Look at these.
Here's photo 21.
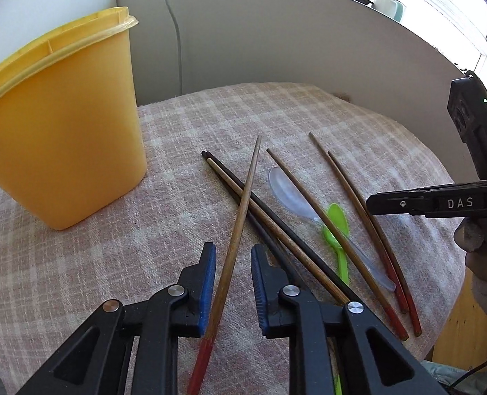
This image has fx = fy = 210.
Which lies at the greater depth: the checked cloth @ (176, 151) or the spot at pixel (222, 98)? the spot at pixel (222, 98)
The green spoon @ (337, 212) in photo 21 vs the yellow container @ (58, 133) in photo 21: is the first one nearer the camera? no
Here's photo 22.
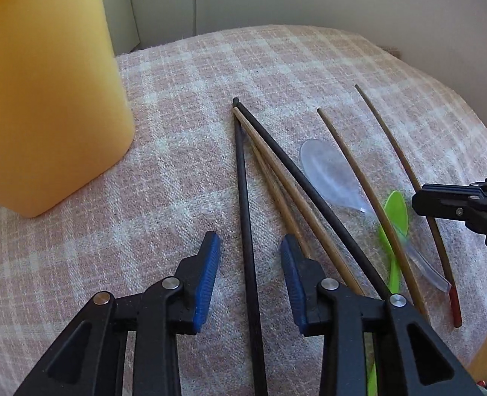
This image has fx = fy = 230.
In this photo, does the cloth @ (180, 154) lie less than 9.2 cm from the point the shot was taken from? no
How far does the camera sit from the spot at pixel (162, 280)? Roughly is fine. 8 cm
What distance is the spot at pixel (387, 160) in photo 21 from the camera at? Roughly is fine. 24 cm
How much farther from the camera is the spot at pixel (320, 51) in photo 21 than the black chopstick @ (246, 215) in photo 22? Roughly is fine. 18 cm
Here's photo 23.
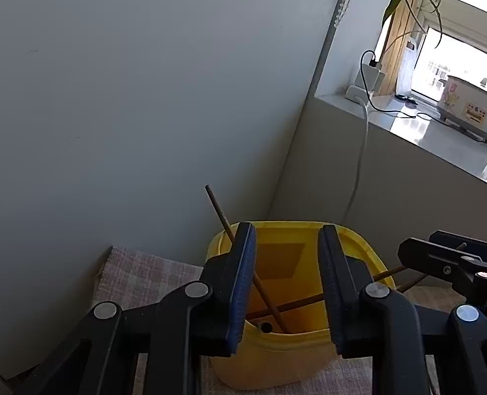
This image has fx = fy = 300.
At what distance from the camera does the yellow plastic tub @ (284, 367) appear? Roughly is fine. 21 cm
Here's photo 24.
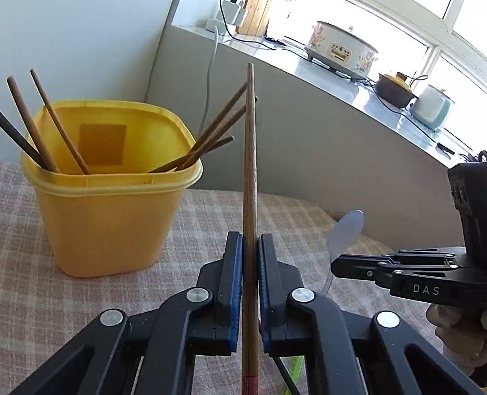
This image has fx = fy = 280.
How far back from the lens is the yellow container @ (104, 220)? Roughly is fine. 19 cm
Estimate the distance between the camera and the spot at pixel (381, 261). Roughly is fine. 21 cm
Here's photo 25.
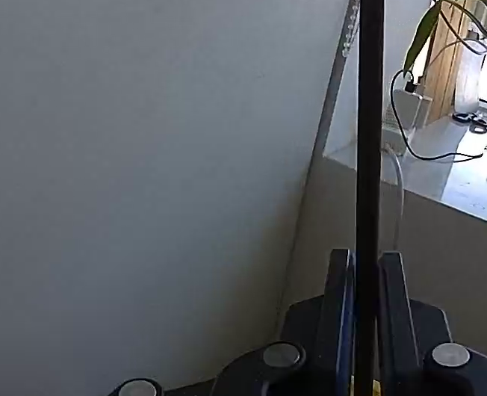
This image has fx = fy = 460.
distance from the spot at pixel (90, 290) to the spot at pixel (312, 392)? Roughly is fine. 30 cm
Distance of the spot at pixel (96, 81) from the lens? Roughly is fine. 28 cm
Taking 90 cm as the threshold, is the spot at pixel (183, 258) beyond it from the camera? no
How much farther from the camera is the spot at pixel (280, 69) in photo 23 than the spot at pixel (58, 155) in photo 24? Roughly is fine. 19 cm
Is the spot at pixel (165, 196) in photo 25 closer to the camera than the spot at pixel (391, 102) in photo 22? no
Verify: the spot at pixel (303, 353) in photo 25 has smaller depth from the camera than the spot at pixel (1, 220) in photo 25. yes
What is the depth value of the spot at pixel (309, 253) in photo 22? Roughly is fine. 12 cm
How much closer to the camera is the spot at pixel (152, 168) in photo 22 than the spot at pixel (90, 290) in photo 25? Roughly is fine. 21 cm
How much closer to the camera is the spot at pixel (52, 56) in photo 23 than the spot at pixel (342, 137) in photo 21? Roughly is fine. 8 cm
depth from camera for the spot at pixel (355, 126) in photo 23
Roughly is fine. 49 cm
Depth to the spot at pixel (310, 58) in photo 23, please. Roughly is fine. 46 cm
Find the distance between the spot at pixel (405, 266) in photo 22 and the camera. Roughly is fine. 12 cm
